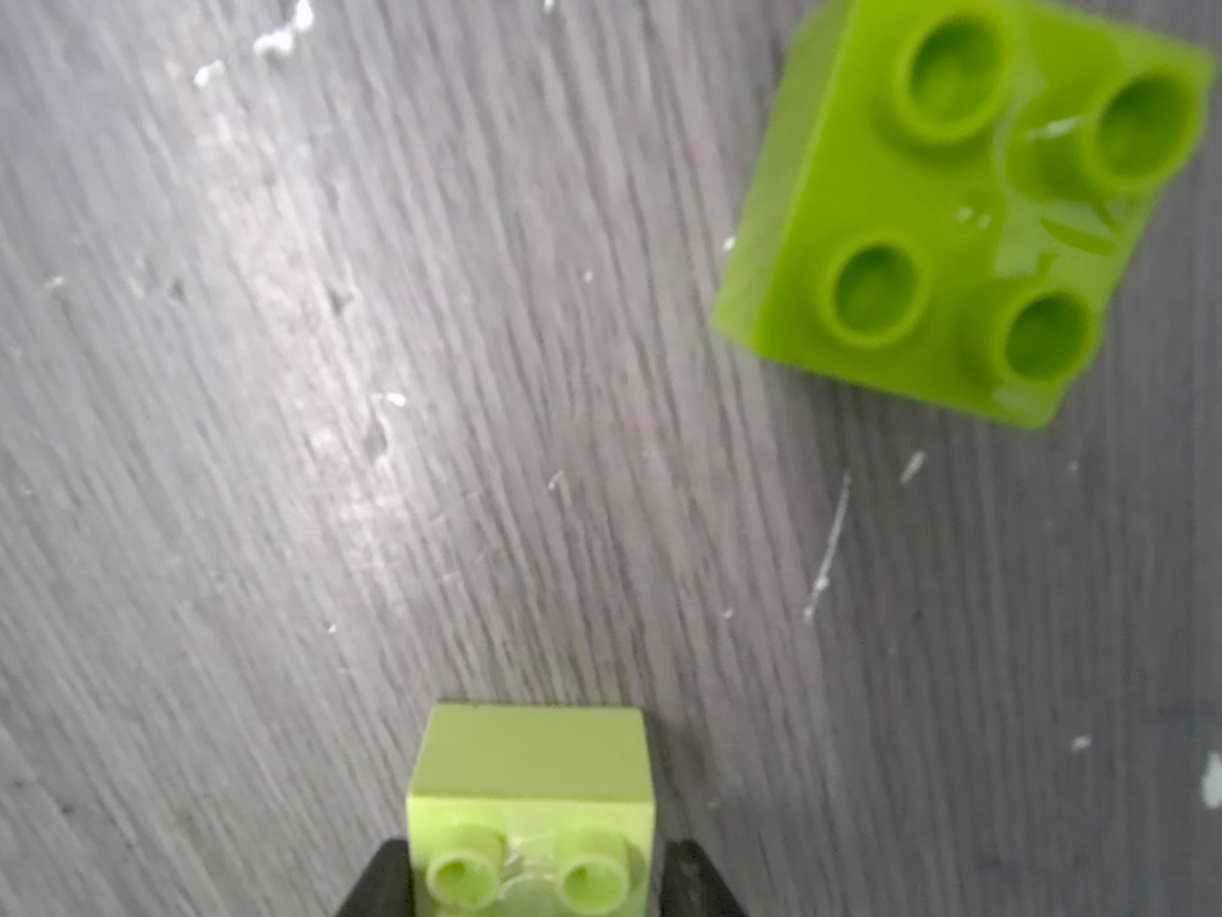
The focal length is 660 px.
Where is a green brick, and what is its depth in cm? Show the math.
Pixel: (528, 791)
Edge pixels: (411, 855), (651, 861)
Apparent span = sqrt((651 - 411)**2 + (861 - 855)**2) = 240 px
Real span ~ 3.1 cm
Distance from the camera = focal length * real span / apparent span = 660 * 3.1 / 240 = 8.5 cm
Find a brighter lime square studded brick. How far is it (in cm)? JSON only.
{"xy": [986, 125], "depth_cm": 5.8}
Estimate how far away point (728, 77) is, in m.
0.074
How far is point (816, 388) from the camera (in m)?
0.085
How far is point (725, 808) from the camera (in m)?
0.106
